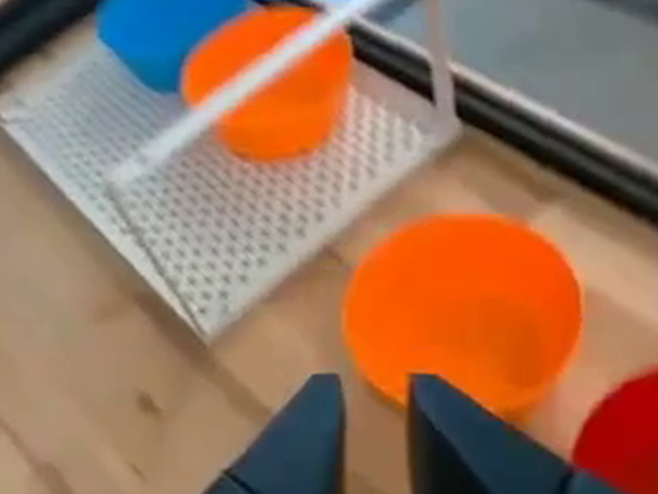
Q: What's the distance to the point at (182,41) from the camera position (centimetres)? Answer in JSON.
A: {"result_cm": 58.8}
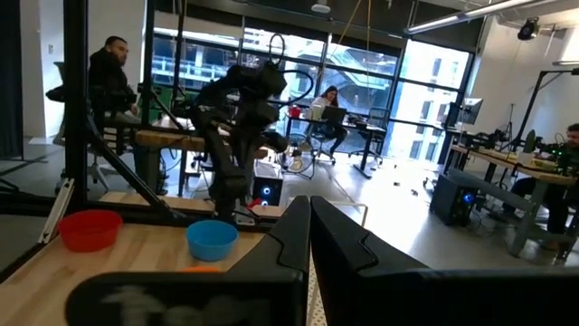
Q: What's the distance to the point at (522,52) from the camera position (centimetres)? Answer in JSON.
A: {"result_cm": 452.8}
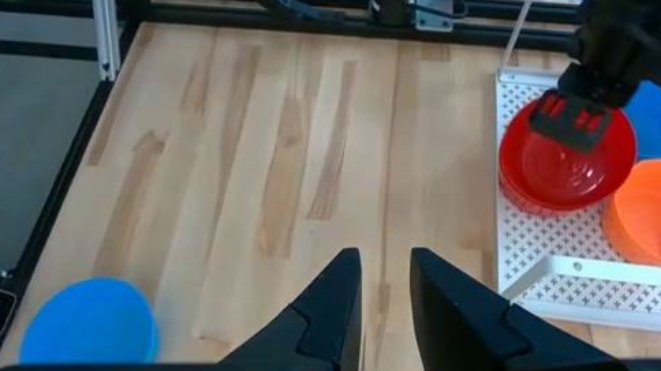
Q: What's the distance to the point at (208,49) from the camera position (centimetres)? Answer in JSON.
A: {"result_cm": 62.7}
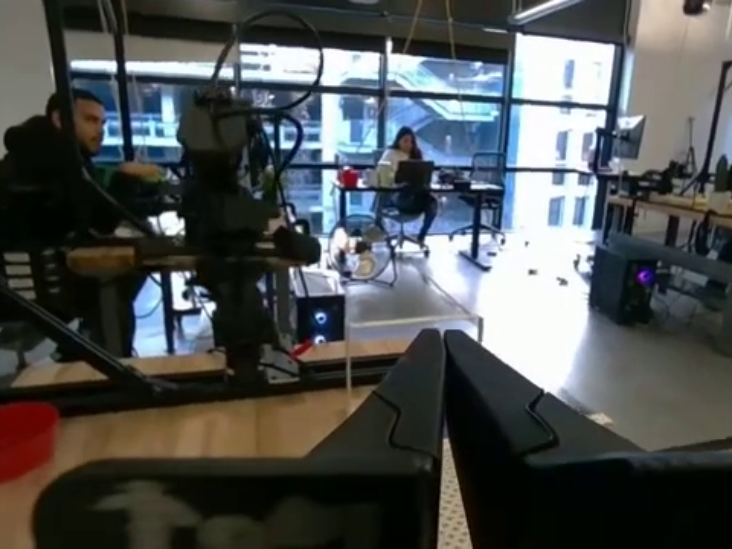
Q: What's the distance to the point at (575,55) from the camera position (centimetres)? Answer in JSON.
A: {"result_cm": 485.2}
